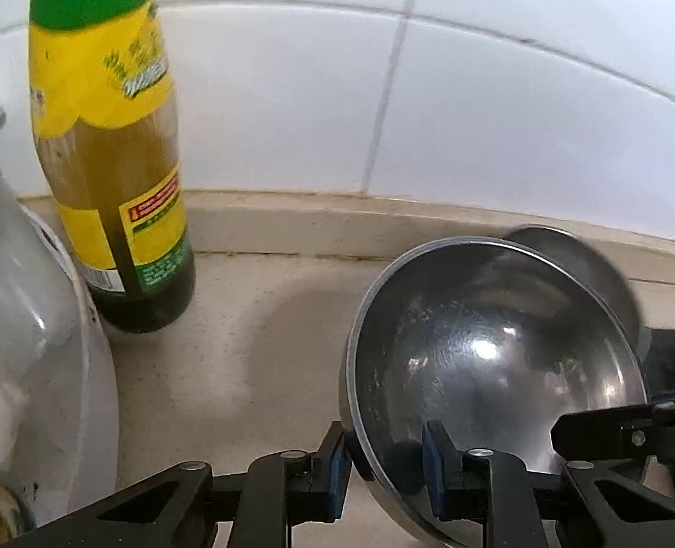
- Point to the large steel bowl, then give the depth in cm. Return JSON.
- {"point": [489, 354], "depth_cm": 17.6}
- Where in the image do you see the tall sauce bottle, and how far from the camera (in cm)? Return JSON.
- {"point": [107, 156], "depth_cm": 16.9}
